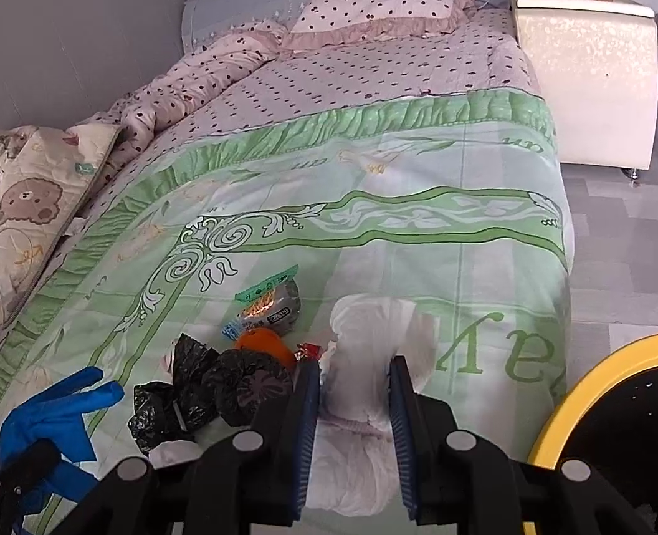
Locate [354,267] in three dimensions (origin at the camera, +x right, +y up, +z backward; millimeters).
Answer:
(28, 0, -420)

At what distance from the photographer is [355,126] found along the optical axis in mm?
714

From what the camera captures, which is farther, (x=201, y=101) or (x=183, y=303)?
(x=201, y=101)

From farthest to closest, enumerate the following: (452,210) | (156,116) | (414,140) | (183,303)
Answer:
(156,116), (414,140), (183,303), (452,210)

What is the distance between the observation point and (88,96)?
166.3cm

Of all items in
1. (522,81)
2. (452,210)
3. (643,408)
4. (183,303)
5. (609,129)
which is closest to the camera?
(643,408)

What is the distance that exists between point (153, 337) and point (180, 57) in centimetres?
244.4

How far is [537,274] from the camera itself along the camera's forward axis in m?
0.329

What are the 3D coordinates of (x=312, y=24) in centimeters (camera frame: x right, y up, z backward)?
(-8.9, 107.6, -145.7)

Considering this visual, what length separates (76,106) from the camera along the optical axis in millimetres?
1608

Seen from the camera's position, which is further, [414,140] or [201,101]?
[201,101]

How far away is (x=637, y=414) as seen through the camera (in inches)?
9.17

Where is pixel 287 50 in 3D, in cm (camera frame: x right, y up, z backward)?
(-20.0, 97.6, -153.0)

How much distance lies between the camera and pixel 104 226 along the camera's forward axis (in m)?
0.796

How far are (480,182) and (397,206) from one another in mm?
111

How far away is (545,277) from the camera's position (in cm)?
32.6

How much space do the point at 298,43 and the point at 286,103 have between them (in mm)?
709

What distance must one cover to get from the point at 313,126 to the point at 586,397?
733 millimetres

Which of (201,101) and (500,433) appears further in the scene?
(201,101)

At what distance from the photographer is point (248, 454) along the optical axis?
0.073 m

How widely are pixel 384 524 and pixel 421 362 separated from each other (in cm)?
17.9

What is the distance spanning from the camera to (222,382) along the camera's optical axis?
300 millimetres

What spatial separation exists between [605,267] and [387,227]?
0.759 m
